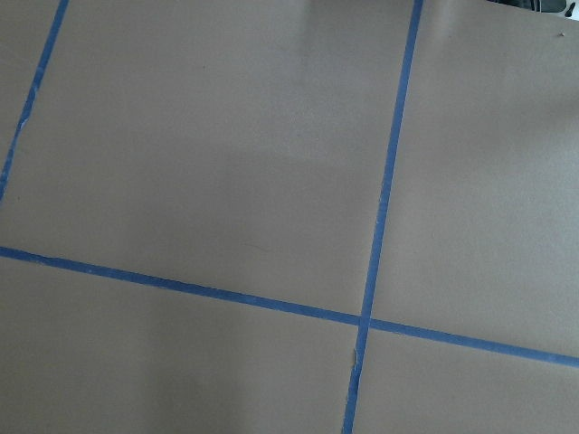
From the viewpoint of this photo, the spot at (171, 397) is 16 inches away.
Relative to the camera, the spot at (148, 183) sits at a depth of 18 inches.
Straight-line distance, the spot at (148, 183) to the spot at (526, 198): 16 inches.
The segment joining the spot at (171, 397) and the spot at (214, 306) has a length of 4 inches.
The scene depth at the spot at (393, 137) is 19 inches.
distance from the spot at (393, 137) to the spot at (496, 256) is roughly 7 inches
In this image, the depth of the spot at (526, 198) is roughly 18 inches.
